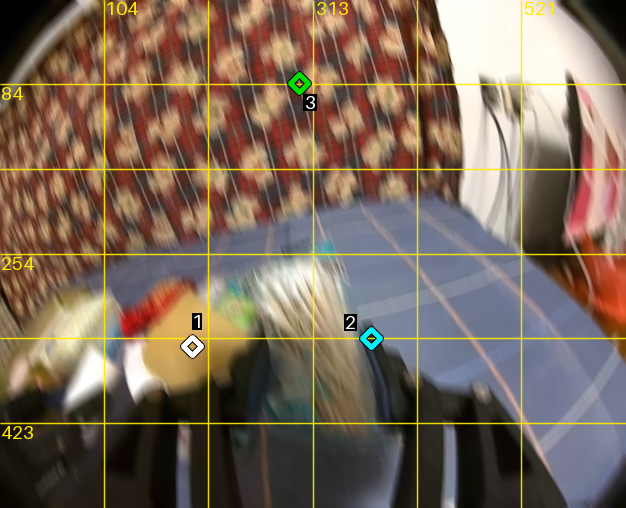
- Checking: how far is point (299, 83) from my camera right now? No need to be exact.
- I'd say 33 cm.
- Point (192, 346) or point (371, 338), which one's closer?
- Point (371, 338), by the look of it.
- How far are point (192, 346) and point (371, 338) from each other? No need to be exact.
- About 11 cm.
